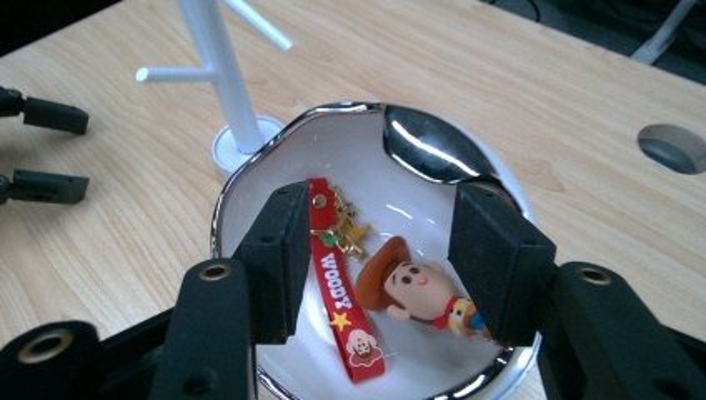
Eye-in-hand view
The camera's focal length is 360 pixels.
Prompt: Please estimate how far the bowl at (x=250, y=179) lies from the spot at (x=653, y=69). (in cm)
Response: 35.7 cm

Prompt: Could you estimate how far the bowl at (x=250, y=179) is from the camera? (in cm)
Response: 16.8 cm

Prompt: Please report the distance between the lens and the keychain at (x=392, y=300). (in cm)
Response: 17.3 cm

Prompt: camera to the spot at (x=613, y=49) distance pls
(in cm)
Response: 128.1 cm

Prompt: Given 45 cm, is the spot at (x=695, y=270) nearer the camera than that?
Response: yes

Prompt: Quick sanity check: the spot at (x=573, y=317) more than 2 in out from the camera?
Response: yes

